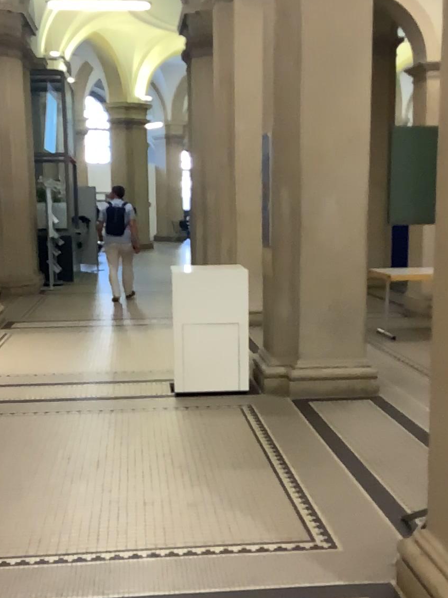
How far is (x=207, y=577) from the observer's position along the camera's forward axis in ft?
11.1

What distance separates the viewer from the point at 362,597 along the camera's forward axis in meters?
3.22

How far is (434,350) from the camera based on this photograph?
122 inches

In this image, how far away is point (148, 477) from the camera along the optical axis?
4586 millimetres

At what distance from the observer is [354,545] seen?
12.1 feet

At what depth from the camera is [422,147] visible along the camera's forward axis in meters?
3.51

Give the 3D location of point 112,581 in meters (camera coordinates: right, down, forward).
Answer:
(-0.45, 1.14, 3.36)

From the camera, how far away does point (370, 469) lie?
15.2ft

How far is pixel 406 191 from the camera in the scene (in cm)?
351

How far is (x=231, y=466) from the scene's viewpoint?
4.76m
